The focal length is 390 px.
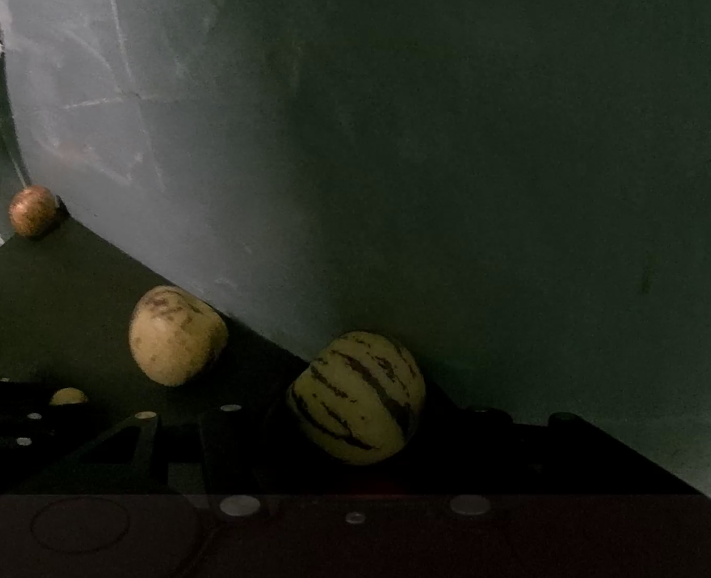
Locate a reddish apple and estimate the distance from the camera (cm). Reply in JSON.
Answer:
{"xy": [33, 210], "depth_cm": 32.6}

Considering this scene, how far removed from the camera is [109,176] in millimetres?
238

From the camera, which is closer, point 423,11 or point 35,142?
point 423,11

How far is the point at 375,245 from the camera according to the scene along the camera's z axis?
0.14 m

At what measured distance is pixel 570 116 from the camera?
2.99 inches

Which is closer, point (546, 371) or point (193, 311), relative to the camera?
point (546, 371)

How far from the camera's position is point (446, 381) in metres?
0.17

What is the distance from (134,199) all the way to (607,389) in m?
0.28

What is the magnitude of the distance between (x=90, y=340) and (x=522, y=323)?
26.7cm

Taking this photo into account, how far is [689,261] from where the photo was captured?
75 mm

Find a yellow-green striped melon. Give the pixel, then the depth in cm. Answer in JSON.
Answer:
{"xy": [359, 398], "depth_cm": 11.6}

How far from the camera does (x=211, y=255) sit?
8.43 inches

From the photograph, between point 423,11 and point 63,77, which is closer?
point 423,11

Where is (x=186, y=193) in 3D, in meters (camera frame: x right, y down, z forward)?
(-0.089, -0.050, 0.190)

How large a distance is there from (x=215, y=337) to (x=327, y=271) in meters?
0.07

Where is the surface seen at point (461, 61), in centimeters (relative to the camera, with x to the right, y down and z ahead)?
(2.6, -5.6, 8.3)

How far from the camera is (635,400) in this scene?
0.362ft

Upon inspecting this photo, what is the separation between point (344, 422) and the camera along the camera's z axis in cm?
11.5

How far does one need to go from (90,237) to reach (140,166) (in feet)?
0.65
